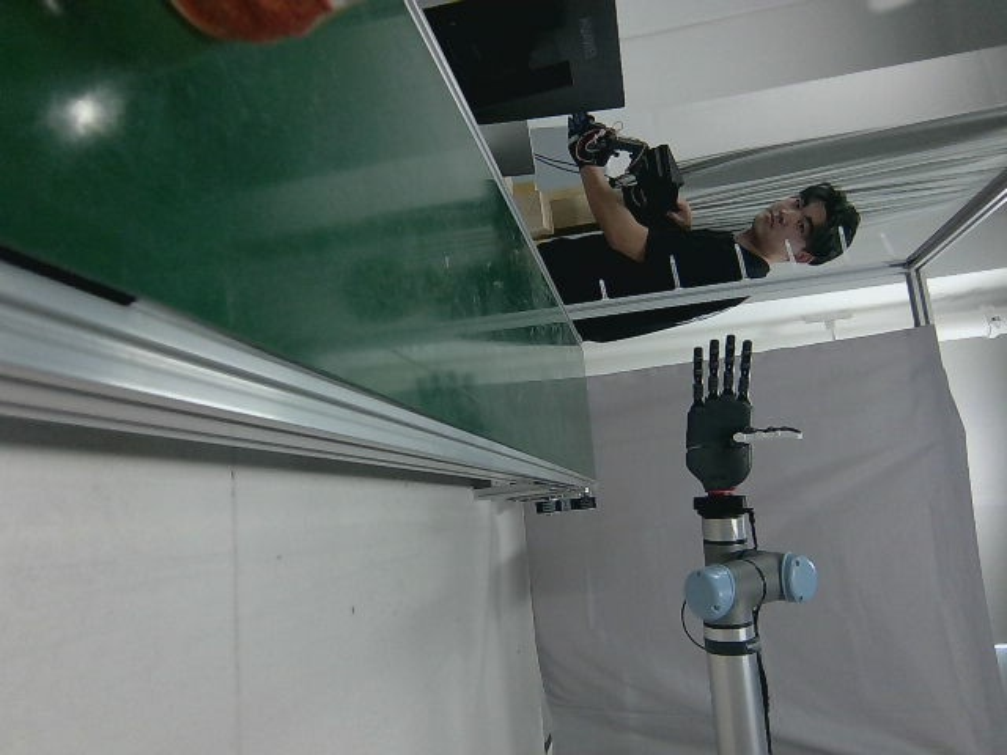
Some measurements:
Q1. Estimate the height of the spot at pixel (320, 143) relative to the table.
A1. approx. 0.0 cm

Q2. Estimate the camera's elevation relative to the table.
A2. approx. 11.0 cm

